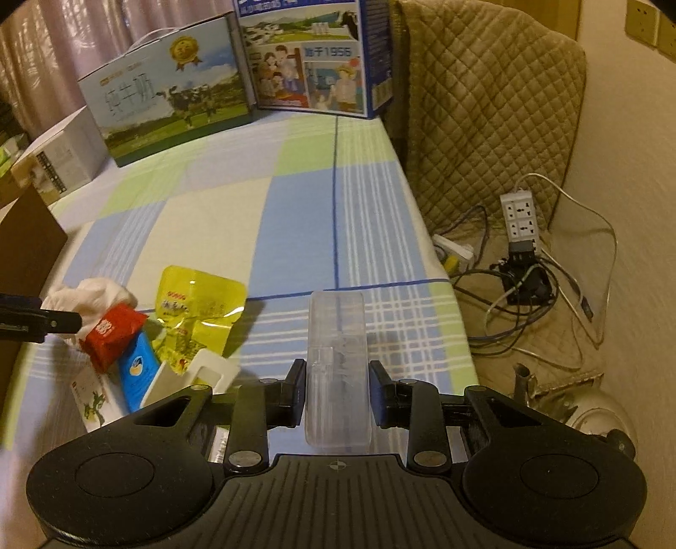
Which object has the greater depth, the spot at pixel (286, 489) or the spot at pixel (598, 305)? spot at pixel (598, 305)
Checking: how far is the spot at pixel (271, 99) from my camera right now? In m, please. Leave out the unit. 0.462
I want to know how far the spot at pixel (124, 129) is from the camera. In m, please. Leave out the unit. 0.397
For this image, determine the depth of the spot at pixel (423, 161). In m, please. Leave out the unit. 0.558
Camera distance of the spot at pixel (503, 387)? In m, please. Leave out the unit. 0.481
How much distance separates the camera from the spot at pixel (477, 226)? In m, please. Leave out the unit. 0.684
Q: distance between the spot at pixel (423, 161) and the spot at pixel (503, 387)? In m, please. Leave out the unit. 0.444
